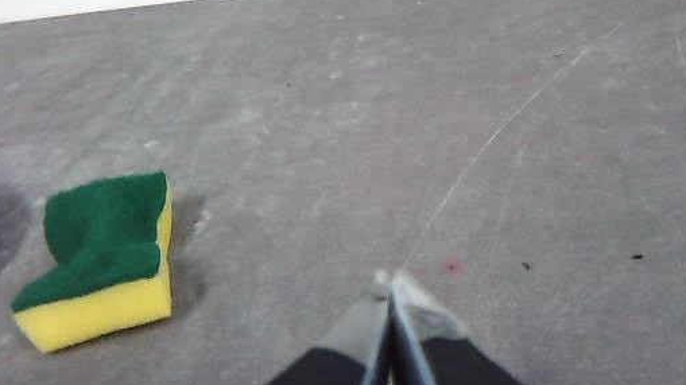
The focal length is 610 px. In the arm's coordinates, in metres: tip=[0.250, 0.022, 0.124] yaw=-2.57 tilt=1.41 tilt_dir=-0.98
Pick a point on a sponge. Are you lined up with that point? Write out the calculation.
Sponge: pixel (107, 229)
Where the gripper would land, going straight down: below the image
Gap right in the image ≈ -0.156 m
Gap up in the image ≈ 0.156 m
Image right, in the arm's axes = (cos(yaw), sin(yaw)) = (cos(-2.57), sin(-2.57)) = (-0.841, -0.541)
Image up, in the arm's axes = (-sin(yaw), cos(yaw)) = (0.541, -0.841)
Move = gap right × image right + gap up × image up = -0.156 × (-0.841, -0.541) + 0.156 × (0.541, -0.841) = (0.216, -0.047) m
Goal = tip + move = (0.250, 0.022) + (0.216, -0.047) = (0.466, -0.025) m
Length of the move = √(0.216² + (-0.047)²) = 0.221 m
Lined up (within 0.02 m)? 0.221 ≥ 0.02, so no
